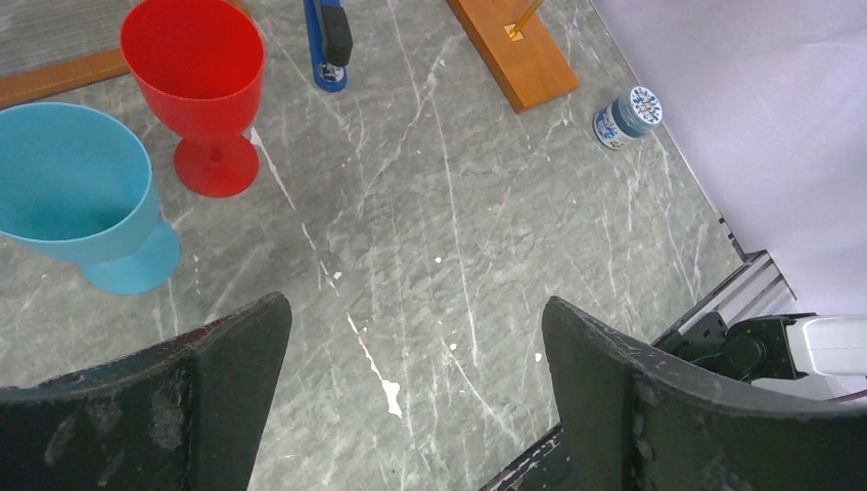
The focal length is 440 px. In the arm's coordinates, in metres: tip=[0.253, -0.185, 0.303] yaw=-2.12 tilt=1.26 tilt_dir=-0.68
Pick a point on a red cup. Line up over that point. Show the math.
Red cup: pixel (190, 40)
Spot straight below the gripper: (302, 365)
Gap right in the picture: about -0.120 m
Gap up in the picture: about 0.211 m
Picture right, in the arm's axes = (cos(yaw), sin(yaw)) = (cos(-2.12), sin(-2.12)) = (-0.522, -0.853)
Picture up, in the arm's axes = (-sin(yaw), cos(yaw)) = (0.853, -0.522)
Move = gap right * picture right + gap up * picture up = -0.120 * (-0.522, -0.853) + 0.211 * (0.853, -0.522) = (0.243, -0.008) m
Goal = tip + move = (0.253, -0.185) + (0.243, -0.008) = (0.496, -0.193) m
Length of the move = sqrt(0.243^2 + (-0.008)^2) = 0.243 m
Lined up before moving (within 0.02 m)? 0.243 >= 0.02, so no
